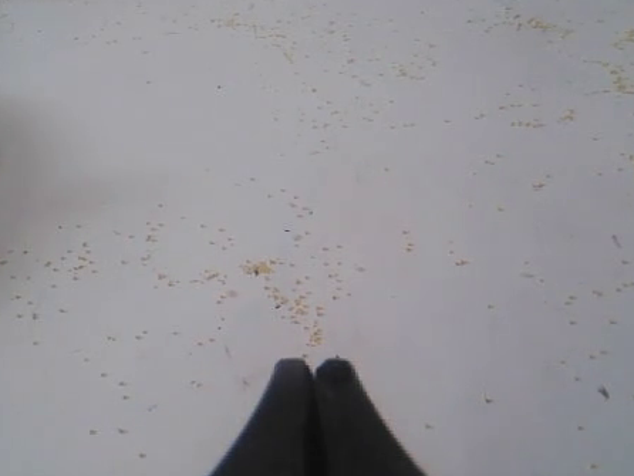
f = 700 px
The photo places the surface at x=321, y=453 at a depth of 9.0 centimeters.
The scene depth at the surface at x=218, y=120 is 38.4 centimeters.
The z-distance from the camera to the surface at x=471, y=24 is 43.5 centimeters.
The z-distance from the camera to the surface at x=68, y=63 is 44.0 centimeters.
